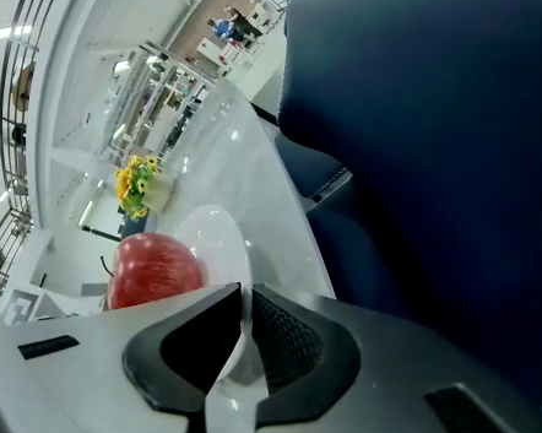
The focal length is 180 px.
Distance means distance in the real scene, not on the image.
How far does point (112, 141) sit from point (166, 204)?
10.190ft

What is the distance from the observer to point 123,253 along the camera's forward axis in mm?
122

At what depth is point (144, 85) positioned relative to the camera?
1.847 metres

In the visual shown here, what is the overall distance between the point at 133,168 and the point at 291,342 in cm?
55.2

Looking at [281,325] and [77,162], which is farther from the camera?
[77,162]

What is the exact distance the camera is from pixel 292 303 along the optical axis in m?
0.085

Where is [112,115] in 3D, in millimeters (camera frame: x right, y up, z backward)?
(-2194, 1372, -1803)

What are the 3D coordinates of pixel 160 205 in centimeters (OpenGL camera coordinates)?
(-32.9, 2.8, -49.3)

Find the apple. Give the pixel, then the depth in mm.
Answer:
[151, 271], 126 mm

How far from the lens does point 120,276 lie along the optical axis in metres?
0.117

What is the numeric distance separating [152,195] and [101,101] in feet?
8.569

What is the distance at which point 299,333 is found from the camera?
7.1 cm

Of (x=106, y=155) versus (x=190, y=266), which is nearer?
(x=190, y=266)

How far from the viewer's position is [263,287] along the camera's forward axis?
4.06 inches

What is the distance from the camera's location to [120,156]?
2377mm

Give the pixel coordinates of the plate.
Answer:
(218, 237)

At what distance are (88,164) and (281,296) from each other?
3.486 m

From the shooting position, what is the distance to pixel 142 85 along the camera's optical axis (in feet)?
6.043

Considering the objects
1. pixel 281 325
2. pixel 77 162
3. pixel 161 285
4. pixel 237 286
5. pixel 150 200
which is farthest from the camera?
pixel 77 162
